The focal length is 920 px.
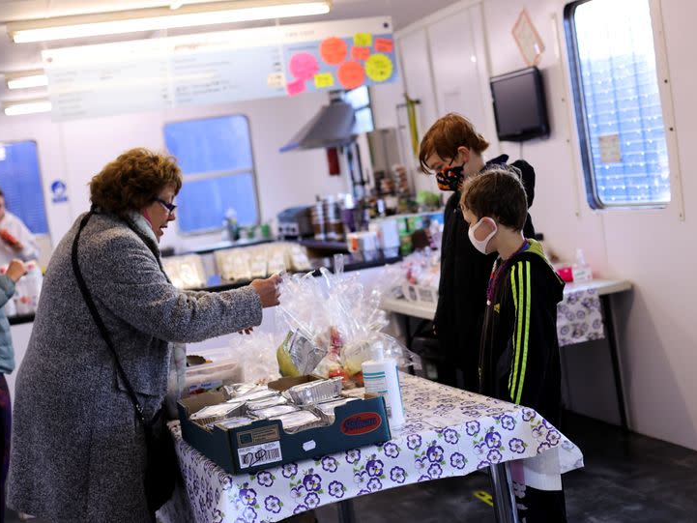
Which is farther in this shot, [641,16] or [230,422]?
[641,16]

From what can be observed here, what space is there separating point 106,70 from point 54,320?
300 centimetres

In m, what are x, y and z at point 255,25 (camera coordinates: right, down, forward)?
(-0.61, -1.56, 6.09)

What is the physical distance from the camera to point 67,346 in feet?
8.42

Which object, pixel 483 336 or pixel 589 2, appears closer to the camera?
pixel 483 336

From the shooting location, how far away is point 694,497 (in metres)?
3.94

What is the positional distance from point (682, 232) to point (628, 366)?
3.12 feet

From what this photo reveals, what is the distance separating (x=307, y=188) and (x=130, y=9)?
19.4 feet

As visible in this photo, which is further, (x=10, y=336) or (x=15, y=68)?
(x=15, y=68)

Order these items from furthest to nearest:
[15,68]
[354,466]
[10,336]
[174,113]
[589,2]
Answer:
1. [174,113]
2. [15,68]
3. [589,2]
4. [10,336]
5. [354,466]

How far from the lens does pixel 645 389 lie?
487 centimetres

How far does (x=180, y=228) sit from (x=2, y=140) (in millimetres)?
2183

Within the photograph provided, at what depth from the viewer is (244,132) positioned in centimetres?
1092

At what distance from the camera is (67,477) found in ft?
8.59

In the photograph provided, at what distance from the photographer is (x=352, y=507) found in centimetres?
321

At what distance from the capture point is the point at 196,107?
10611mm

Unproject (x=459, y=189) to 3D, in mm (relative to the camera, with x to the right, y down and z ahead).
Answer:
(407, -262, 3377)

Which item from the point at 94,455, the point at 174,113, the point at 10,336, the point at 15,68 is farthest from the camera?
the point at 174,113

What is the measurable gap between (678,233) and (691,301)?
33cm

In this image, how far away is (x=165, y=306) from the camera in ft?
8.22

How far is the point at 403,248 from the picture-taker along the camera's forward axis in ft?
19.7

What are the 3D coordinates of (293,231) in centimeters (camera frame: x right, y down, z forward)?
(-56, -30, 928)

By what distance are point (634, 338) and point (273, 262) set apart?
116 inches
